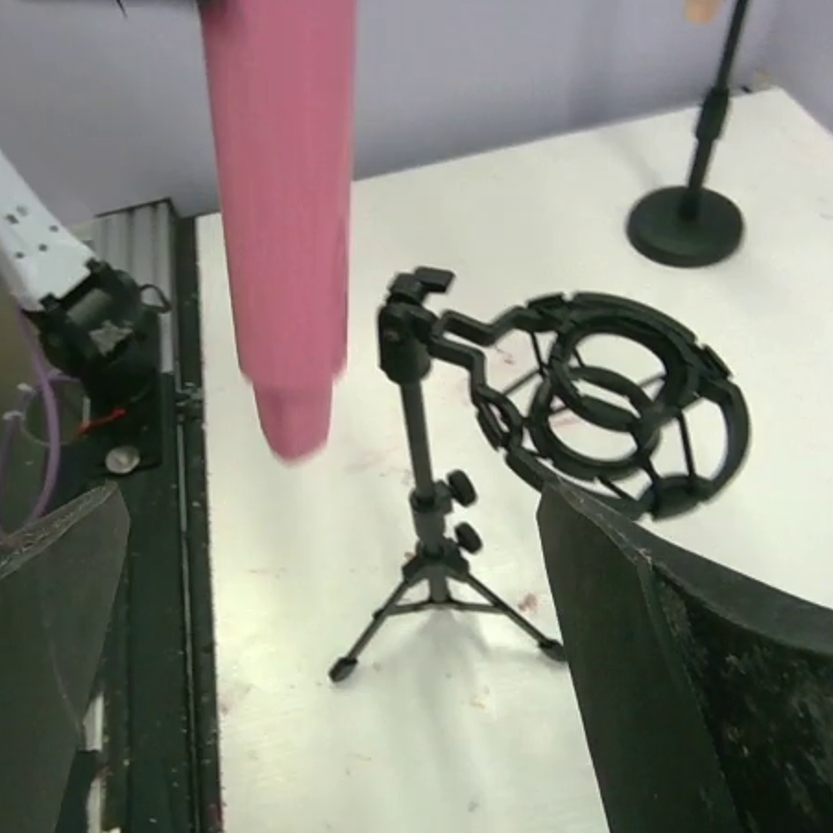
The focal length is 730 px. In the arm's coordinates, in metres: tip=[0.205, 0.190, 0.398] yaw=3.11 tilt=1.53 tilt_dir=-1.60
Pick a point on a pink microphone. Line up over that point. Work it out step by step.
Pink microphone: at (279, 32)
Where the gripper would land: (429, 811)
Gap right in the picture: about -0.002 m
Gap up in the picture: about 0.076 m
Picture right, in the arm's axes = (cos(yaw), sin(yaw)) = (cos(3.11), sin(3.11)) = (-1.000, 0.032)
Picture up, in the arm's axes = (-sin(yaw), cos(yaw)) = (-0.032, -1.000)
Move = gap right * picture right + gap up * picture up = -0.002 * (-1.000, 0.032) + 0.076 * (-0.032, -1.000) = (0.000, -0.076) m
Target = tip + move = (0.205, 0.190) + (0.000, -0.076) = (0.205, 0.114) m
Distance to move = sqrt(0.000^2 + (-0.076)^2) = 0.076 m
Lined up to begin with (within 0.02 m)? 0.076 >= 0.02, so no
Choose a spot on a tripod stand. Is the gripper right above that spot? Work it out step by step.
Tripod stand: at (436, 564)
Where the gripper would land: (429, 811)
Gap right in the picture: about 0.017 m
Gap up in the picture: about 0.122 m
Picture right, in the arm's axes = (cos(yaw), sin(yaw)) = (cos(3.11), sin(3.11)) = (-1.000, 0.032)
Picture up, in the arm's axes = (-sin(yaw), cos(yaw)) = (-0.032, -1.000)
Move = gap right * picture right + gap up * picture up = 0.017 * (-1.000, 0.032) + 0.122 * (-0.032, -1.000) = (-0.021, -0.121) m
Target = tip + move = (0.205, 0.190) + (-0.021, -0.121) = (0.184, 0.069) m
Distance to move = sqrt((-0.021)^2 + (-0.121)^2) = 0.123 m
Lined up (within 0.02 m)? 0.123 >= 0.02, so no
